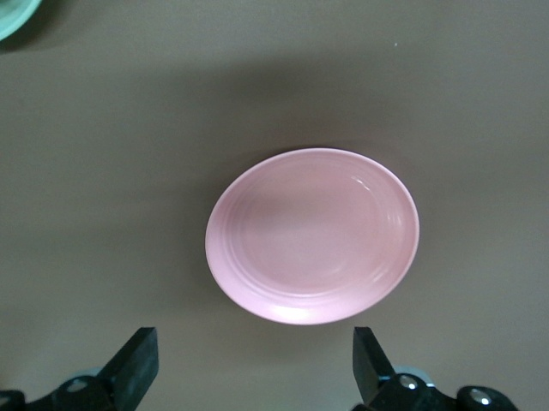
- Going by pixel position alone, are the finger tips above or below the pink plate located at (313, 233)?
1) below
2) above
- 1
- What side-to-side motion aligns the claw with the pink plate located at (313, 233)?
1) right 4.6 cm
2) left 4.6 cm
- 1
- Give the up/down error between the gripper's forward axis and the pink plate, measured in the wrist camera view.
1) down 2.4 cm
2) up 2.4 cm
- 2
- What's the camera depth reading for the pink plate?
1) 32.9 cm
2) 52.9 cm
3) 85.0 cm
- 1
